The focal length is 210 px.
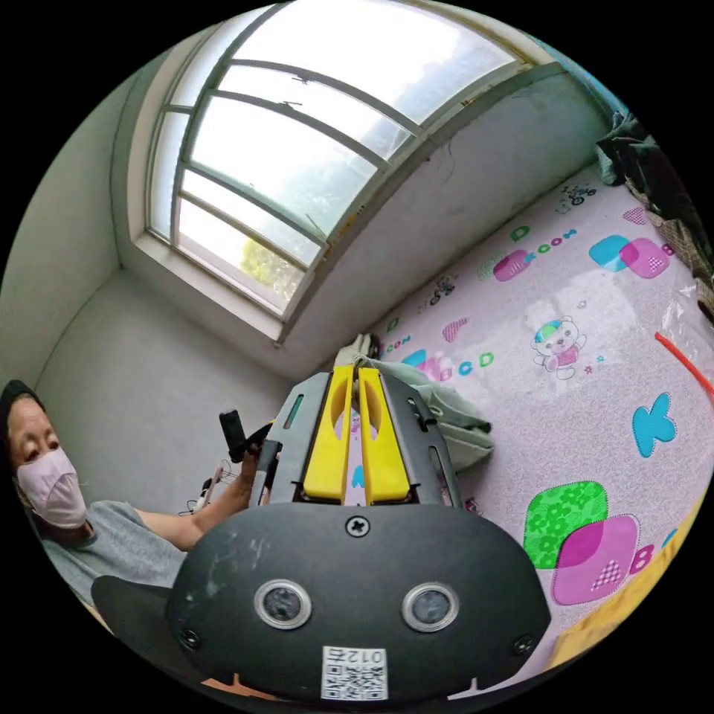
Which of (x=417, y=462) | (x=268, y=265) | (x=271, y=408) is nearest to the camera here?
(x=417, y=462)

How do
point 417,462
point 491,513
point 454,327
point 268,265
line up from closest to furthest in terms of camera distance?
point 417,462, point 491,513, point 454,327, point 268,265

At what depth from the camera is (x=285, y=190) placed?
1003 mm

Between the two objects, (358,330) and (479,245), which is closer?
(479,245)

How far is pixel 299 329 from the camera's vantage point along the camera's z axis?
1.66 m

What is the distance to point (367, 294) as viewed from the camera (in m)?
1.25

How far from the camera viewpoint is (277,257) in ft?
4.70

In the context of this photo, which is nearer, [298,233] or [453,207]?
[453,207]

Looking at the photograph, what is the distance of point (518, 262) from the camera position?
0.55m

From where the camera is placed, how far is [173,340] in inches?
68.24

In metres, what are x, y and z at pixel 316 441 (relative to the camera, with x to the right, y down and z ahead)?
(-0.015, 0.028, 0.073)

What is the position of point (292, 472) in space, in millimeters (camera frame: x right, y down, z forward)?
(-21, 35, 61)

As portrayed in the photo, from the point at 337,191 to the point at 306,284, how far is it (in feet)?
2.14

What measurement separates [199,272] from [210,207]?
659 millimetres

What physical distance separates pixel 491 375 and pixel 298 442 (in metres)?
0.55

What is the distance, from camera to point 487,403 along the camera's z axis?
0.45 meters

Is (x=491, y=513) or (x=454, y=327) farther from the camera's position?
(x=454, y=327)

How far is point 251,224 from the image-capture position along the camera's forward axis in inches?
47.13

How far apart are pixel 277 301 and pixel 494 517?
80.70 inches

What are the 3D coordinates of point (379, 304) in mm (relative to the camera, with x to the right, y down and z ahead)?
(138, -380, 1291)

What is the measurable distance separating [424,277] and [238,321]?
1626 mm

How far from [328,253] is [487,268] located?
869mm

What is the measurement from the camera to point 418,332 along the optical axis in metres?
0.90
